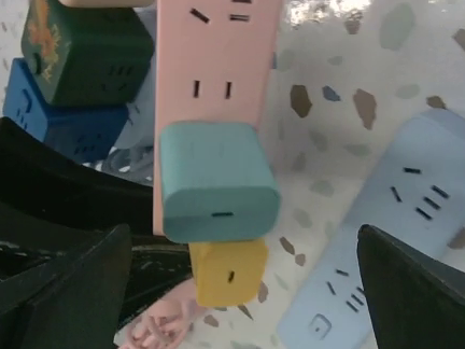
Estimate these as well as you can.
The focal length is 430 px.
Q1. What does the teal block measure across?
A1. Somewhere near 0.039 m.

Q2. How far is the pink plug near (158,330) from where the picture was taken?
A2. The camera is 0.378 m from the pink plug near (158,330).

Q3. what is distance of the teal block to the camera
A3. It's roughly 0.144 m from the lens.

